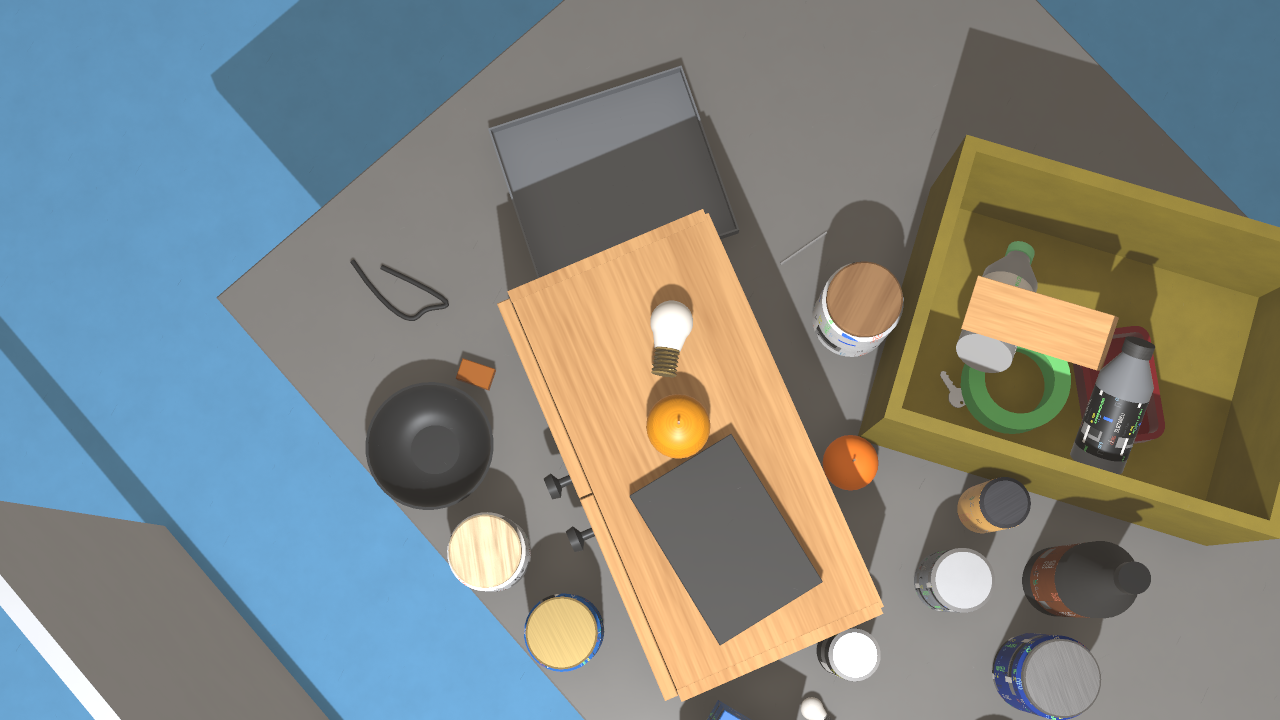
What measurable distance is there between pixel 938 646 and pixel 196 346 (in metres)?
1.35

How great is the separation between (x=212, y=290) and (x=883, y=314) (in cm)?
130.4

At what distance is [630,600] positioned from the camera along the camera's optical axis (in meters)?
1.64

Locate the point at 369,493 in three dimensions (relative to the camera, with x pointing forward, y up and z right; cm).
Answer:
(260.7, -20.8, -42.2)

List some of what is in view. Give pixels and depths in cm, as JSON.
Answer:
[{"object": "bulb", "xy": [669, 335], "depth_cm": 163.7}, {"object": "key", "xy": [954, 391], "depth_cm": 186.2}]

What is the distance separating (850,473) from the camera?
1803 millimetres

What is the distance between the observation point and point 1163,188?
1.90 meters

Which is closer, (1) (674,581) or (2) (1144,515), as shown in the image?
(1) (674,581)

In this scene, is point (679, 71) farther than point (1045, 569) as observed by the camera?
Yes

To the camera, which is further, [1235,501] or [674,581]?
[1235,501]

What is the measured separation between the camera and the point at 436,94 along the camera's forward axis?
2.70 metres

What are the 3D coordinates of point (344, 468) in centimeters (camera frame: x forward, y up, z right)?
(261.3, -17.0, -46.2)

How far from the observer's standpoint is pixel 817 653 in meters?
1.81

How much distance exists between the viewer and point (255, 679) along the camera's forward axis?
7.705 ft

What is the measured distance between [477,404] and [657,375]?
0.25 m

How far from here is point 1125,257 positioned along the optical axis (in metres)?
1.89

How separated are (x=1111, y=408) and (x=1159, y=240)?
9.13 inches

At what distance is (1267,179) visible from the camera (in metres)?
2.67
